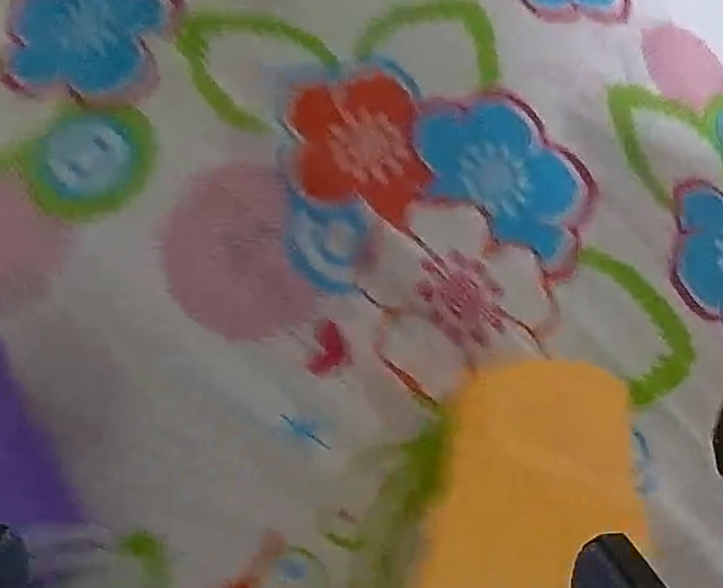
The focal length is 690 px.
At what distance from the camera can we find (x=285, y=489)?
0.211 metres

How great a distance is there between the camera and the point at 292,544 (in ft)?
0.673

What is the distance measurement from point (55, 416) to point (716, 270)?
0.851ft

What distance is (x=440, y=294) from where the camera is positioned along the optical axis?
0.239 metres

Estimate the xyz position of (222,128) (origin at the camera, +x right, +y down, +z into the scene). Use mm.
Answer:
(-51, -62, 252)

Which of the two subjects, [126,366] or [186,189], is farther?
[186,189]

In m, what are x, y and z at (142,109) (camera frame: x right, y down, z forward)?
(-0.083, -0.072, 0.250)

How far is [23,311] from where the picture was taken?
21.8 centimetres

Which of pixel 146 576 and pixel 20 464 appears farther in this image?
pixel 146 576

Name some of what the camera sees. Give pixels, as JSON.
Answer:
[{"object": "orange cup", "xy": [530, 490]}]

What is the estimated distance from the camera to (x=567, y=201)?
0.262 meters

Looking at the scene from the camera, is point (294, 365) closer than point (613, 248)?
Yes

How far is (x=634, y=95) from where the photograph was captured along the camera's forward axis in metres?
0.288

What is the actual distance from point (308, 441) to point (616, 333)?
0.120 m

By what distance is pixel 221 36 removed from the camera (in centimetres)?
26.7

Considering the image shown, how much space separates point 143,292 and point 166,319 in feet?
0.042

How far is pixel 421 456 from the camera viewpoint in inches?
8.67

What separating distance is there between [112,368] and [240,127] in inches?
4.00
